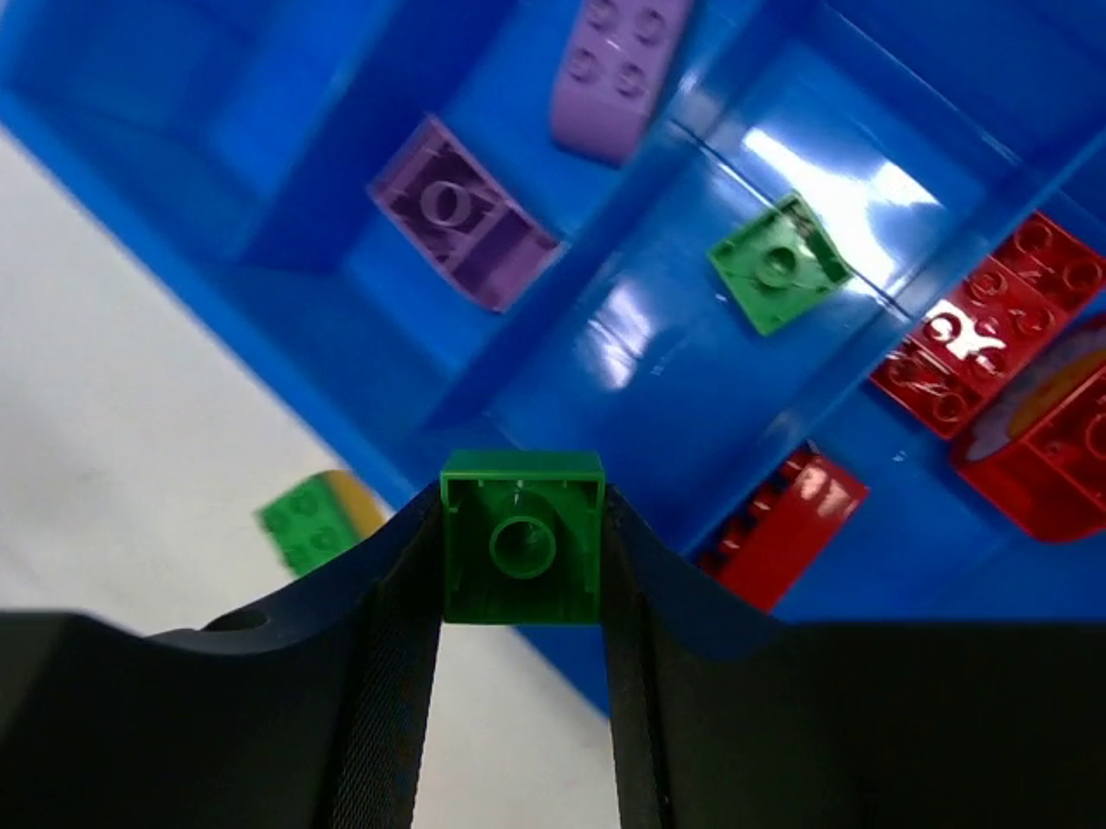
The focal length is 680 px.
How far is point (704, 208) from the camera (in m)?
0.228
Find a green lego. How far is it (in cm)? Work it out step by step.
Pixel: (781, 266)
Opposite edges: (735, 295), (825, 235)
Span in the image = sqrt((825 - 735)^2 + (295 - 235)^2) = 108 px
True span ≈ 3.1 cm
Depth = focal length * true span / span in the image = 680 * 3.1 / 108 = 19.5 cm
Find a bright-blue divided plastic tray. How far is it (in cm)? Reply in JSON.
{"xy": [225, 130], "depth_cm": 27.0}
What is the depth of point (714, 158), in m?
0.225
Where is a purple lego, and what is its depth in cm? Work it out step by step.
Pixel: (436, 190)
Opposite edges: (398, 153), (526, 286)
Span in the image = sqrt((526 - 398)^2 + (286 - 153)^2) = 185 px
True span ≈ 5.7 cm
Depth = focal length * true span / span in the image = 680 * 5.7 / 185 = 21.0 cm
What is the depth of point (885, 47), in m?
0.194
